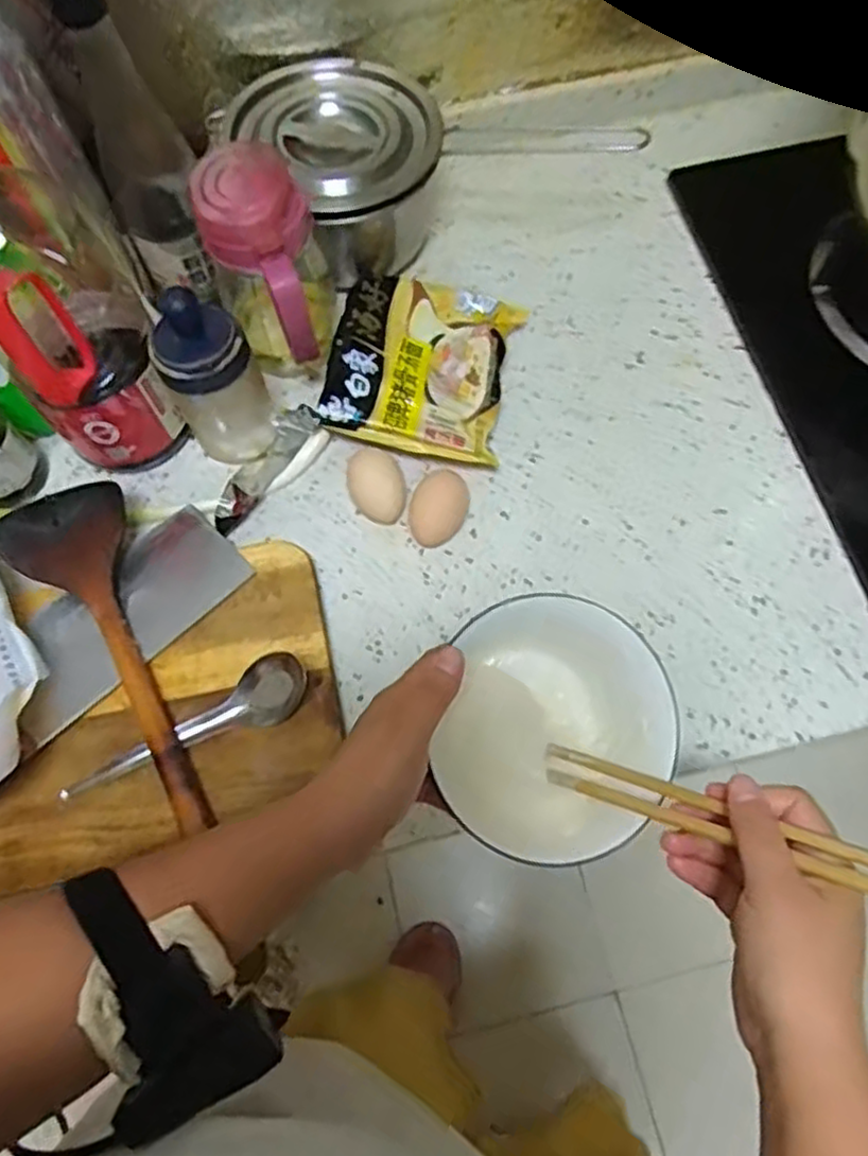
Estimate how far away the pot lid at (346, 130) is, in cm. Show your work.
Edge pixels: (221, 139), (443, 139)
True size ~ 17.5 cm
Apparent size = 443 - 221 = 222 px
Focal length ~ 750 px
Distance from the camera = focal length * true size / apparent size = 750 * 17.5 / 222 = 59.1 cm
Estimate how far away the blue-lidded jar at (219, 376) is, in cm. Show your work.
Edge pixels: (165, 290), (261, 457)
True size ~ 13.7 cm
Apparent size = sqrt((261 - 165)**2 + (457 - 290)**2) = 193 px
Distance from the camera = focal length * true size / apparent size = 750 * 13.7 / 193 = 53.2 cm
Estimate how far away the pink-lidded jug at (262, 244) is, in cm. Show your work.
Edge pixels: (233, 142), (312, 375)
True size ~ 18.3 cm
Apparent size = sqrt((312 - 233)**2 + (375 - 142)**2) = 246 px
Distance from the camera = focal length * true size / apparent size = 750 * 18.3 / 246 = 55.8 cm
